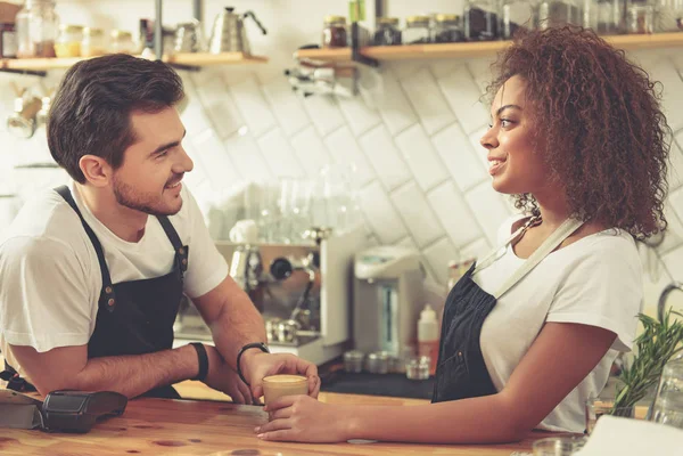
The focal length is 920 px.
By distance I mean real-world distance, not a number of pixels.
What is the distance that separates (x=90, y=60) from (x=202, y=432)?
34.8 inches

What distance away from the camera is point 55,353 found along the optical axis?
1936 millimetres

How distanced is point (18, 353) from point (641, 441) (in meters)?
1.31

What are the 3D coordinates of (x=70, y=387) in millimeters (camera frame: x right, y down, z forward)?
(-580, 339, 1955)

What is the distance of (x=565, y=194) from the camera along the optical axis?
1766 millimetres

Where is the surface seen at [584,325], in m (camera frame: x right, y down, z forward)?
(0.43, 0.17, 1.62)

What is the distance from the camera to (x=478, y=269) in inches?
79.6

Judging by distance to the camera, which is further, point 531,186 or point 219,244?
point 219,244

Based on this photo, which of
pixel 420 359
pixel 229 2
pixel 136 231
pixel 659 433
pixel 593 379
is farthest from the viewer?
pixel 229 2

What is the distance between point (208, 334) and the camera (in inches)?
136

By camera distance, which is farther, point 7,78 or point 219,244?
point 7,78

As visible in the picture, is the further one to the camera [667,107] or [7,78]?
[7,78]

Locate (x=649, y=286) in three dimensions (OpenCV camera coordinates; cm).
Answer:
(111, 21, 331)

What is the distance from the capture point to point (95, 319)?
2.06 meters

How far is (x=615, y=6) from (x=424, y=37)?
0.70m

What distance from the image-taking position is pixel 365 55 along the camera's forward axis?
3510 millimetres

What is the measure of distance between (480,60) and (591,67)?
190 cm

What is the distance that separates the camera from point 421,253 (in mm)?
3721

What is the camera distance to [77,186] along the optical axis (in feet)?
7.05

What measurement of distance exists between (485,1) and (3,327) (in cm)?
220

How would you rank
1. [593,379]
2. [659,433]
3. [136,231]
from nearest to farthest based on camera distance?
[659,433] → [593,379] → [136,231]

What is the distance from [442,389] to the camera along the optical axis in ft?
6.29

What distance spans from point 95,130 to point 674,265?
2.25 m
